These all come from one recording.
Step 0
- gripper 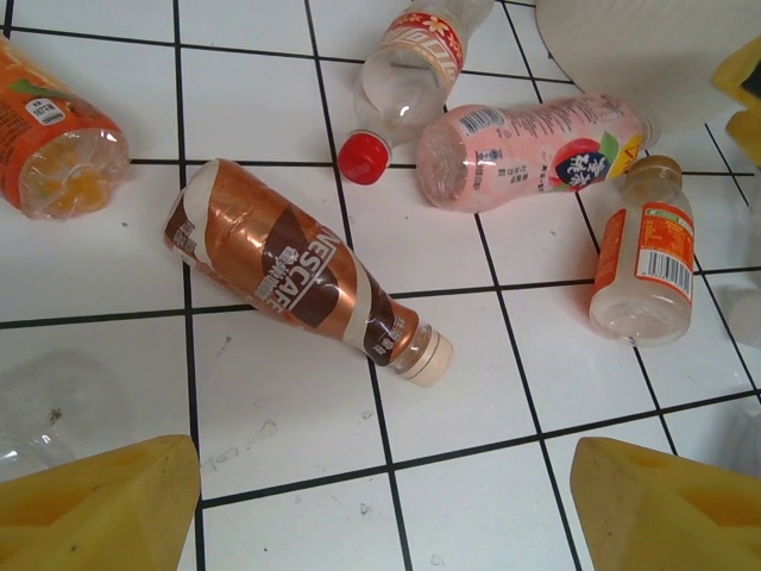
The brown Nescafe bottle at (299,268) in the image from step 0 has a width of 5.0 cm.
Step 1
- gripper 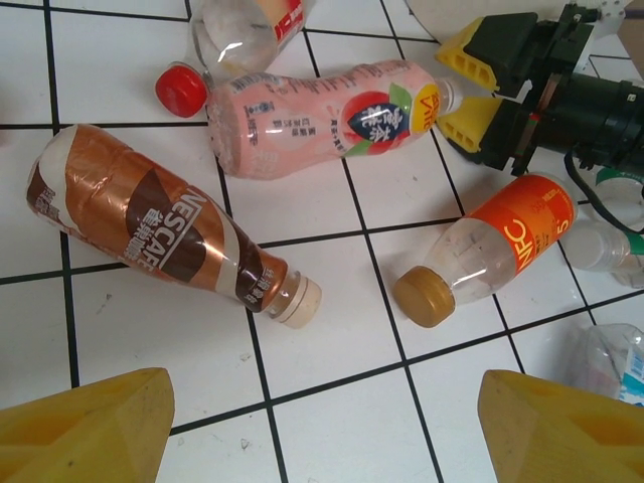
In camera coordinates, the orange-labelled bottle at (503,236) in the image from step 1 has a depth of 27.5 cm.
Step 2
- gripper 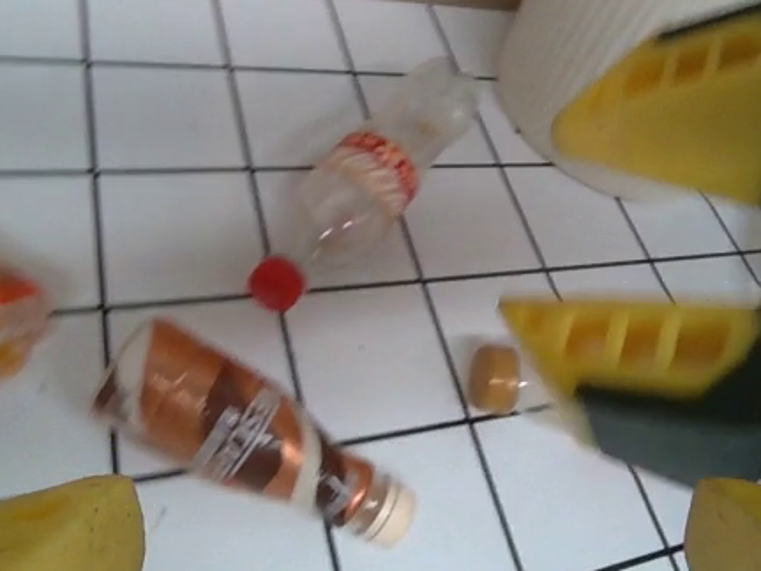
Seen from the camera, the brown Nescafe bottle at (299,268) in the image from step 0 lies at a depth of 22.8 cm.
